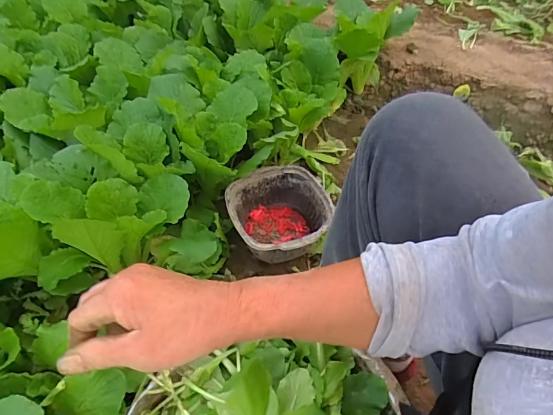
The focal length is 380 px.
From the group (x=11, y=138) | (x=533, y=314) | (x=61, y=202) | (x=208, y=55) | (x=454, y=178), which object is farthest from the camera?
(x=208, y=55)

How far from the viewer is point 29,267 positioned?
60.6cm

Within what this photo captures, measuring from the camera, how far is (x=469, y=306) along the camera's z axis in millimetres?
292

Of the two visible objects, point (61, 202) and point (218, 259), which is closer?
point (61, 202)

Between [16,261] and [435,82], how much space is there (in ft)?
3.28

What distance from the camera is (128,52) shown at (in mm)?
861

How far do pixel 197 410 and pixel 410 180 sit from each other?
432 millimetres

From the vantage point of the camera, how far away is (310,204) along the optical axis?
0.80 metres

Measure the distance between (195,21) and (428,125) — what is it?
76.1cm

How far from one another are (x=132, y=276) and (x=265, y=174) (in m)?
0.53

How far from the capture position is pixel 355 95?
3.373 feet

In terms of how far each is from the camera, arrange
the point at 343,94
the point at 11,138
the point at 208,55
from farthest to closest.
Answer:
the point at 343,94 > the point at 208,55 > the point at 11,138

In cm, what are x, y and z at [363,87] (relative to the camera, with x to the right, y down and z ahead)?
(23.0, -32.0, 102.0)

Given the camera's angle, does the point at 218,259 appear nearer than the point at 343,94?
Yes

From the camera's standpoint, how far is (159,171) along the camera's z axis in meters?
0.65

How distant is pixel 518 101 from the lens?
3.030ft

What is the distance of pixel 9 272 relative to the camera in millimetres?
580

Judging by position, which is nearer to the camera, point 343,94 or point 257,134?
point 257,134

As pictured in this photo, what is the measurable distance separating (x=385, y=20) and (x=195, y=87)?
1.584 ft

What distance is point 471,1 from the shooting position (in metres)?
1.40

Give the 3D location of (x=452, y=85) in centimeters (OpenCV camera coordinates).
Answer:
(44.6, -31.0, 97.4)

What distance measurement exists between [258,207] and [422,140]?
49.8cm

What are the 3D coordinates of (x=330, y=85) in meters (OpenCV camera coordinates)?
(0.122, -0.277, 0.870)
